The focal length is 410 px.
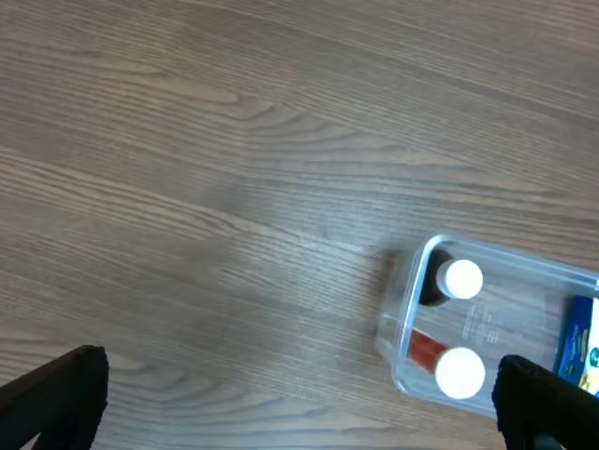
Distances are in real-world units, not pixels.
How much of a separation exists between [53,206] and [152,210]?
0.095 metres

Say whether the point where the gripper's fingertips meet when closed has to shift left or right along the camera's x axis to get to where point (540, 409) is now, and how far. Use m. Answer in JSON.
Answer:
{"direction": "right", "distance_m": 0.047}

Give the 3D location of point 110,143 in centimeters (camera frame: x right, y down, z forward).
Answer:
(-19.0, -8.2, 40.5)

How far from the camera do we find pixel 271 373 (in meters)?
0.399

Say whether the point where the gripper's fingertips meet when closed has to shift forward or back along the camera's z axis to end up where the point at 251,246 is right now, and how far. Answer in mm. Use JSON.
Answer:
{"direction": "forward", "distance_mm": 314}

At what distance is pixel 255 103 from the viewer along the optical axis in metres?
0.424

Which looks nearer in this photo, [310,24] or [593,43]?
[310,24]

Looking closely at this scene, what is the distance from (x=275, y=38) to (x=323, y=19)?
58 mm

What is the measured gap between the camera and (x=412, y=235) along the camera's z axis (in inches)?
16.82

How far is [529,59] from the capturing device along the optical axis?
461 millimetres

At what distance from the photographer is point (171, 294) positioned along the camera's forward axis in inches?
15.61

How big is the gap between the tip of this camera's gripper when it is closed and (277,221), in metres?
0.322

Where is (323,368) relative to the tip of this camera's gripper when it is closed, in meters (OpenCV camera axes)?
(0.025, 0.109, 0.309)

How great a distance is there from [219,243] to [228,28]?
22.8 cm

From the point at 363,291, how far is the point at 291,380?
114mm

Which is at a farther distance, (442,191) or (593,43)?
(593,43)

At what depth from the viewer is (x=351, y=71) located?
438mm

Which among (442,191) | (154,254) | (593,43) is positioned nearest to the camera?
(154,254)

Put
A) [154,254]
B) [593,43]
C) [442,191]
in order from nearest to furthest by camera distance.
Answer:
[154,254], [442,191], [593,43]

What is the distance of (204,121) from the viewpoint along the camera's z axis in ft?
1.366

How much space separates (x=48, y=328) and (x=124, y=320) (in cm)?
7.1

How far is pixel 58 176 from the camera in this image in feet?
1.301

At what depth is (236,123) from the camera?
42.0cm

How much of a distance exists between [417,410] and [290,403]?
131mm

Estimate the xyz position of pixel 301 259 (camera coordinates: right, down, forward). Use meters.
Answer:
(0.002, 0.035, 0.413)

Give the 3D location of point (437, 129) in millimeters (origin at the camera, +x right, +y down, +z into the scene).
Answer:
(150, -104, 442)

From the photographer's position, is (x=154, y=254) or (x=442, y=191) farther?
(x=442, y=191)
